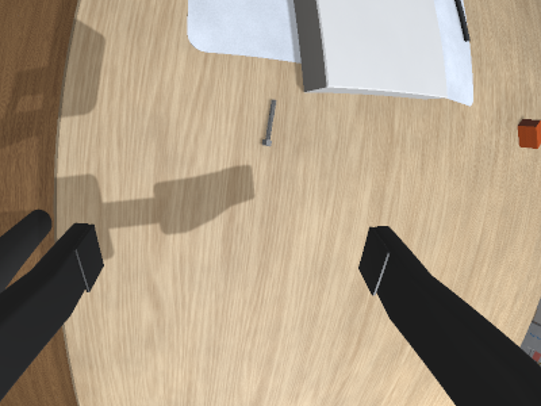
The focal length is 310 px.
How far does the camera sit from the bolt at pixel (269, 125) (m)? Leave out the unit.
0.155

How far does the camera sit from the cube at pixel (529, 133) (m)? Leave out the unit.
0.296

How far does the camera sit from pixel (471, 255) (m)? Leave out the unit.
0.291

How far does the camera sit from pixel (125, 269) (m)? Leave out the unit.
0.140

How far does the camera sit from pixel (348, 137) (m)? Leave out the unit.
0.183

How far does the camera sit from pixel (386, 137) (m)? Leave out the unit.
0.197

